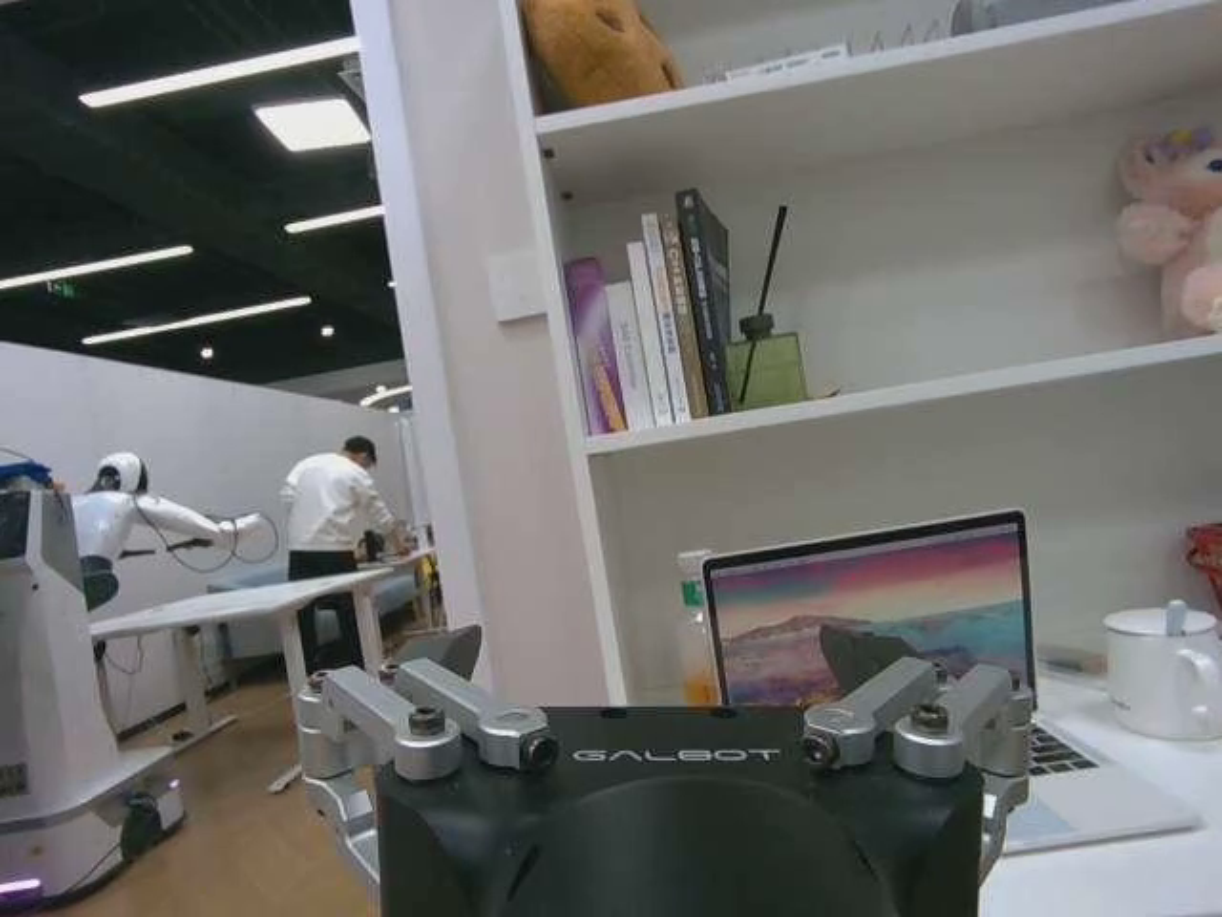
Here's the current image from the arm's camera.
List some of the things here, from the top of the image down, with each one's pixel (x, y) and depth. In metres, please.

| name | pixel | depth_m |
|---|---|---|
| brown plush toy | [594, 52] | 0.789 |
| book | [789, 63] | 0.847 |
| pink plush toy | [1173, 224] | 0.861 |
| book | [705, 237] | 0.851 |
| book | [659, 279] | 0.838 |
| book | [589, 304] | 0.853 |
| book | [648, 323] | 0.842 |
| book | [627, 346] | 0.848 |
| book | [690, 350] | 0.837 |
| green reed diffuser | [764, 369] | 0.889 |
| red object | [1205, 553] | 0.909 |
| white table | [283, 600] | 3.230 |
| silver laptop | [808, 623] | 0.700 |
| clear plastic bottle | [694, 635] | 0.819 |
| white mug | [1163, 663] | 0.637 |
| white robot | [75, 807] | 2.309 |
| white table | [1179, 874] | 0.468 |

